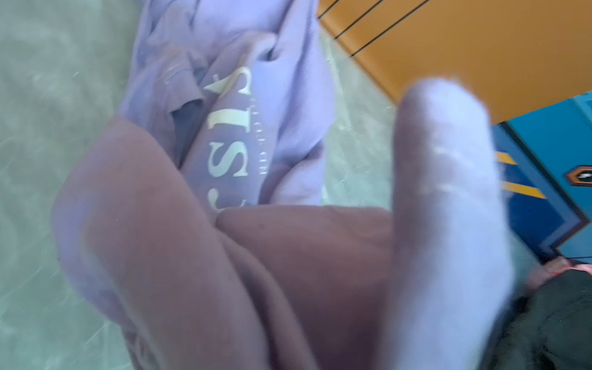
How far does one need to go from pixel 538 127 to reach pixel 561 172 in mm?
91

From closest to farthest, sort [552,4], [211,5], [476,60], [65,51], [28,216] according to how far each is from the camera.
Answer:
[28,216] < [65,51] < [211,5] < [552,4] < [476,60]

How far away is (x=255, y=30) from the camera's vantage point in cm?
26.1

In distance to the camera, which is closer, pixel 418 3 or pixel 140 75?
pixel 140 75

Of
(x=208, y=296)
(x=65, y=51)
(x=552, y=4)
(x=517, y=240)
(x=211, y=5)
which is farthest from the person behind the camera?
(x=517, y=240)

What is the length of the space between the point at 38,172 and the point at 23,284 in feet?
0.199

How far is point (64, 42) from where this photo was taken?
7.16 inches

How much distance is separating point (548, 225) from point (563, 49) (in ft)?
1.064

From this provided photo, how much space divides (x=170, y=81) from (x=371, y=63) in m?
0.352

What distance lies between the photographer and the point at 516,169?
0.545m

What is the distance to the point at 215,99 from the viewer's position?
200 mm

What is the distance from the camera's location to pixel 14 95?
0.514 feet

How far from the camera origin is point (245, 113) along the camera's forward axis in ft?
0.644

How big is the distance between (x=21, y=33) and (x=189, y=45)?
4.59 inches

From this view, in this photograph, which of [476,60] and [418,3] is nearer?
[418,3]

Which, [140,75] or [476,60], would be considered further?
[476,60]

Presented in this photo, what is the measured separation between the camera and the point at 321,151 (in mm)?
287

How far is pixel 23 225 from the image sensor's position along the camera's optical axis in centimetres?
15.1

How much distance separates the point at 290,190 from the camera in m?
0.252

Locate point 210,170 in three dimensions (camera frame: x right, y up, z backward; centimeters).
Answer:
(-5.3, 0.8, -17.8)

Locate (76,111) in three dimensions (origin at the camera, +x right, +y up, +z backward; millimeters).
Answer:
(-152, 47, -180)

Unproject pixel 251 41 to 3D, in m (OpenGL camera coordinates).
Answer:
(-0.037, 0.108, -0.231)

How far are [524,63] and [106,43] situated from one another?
0.469 metres
